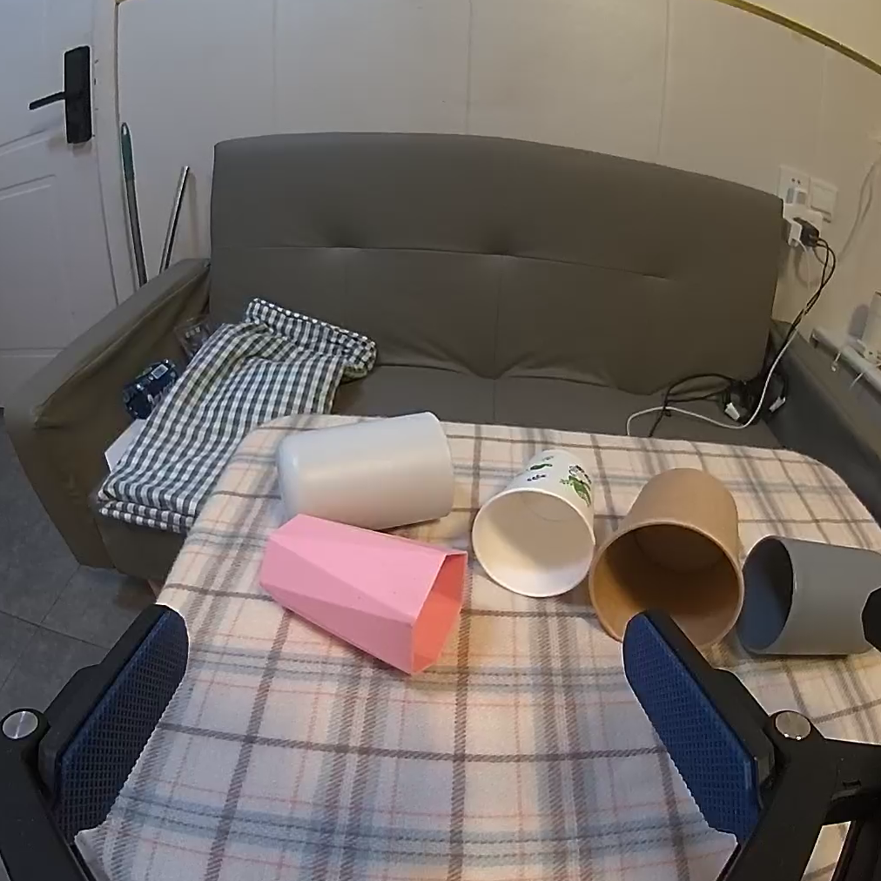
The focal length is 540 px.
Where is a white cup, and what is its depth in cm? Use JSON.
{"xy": [532, 537], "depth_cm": 30.4}
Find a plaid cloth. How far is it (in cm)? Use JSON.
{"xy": [314, 800], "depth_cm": 20.2}
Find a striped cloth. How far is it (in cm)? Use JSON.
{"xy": [275, 364], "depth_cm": 86.4}
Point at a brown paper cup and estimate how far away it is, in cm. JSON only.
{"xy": [672, 556], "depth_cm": 31.9}
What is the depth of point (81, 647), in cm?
79.9
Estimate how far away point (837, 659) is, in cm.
25.0
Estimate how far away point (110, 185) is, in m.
1.03
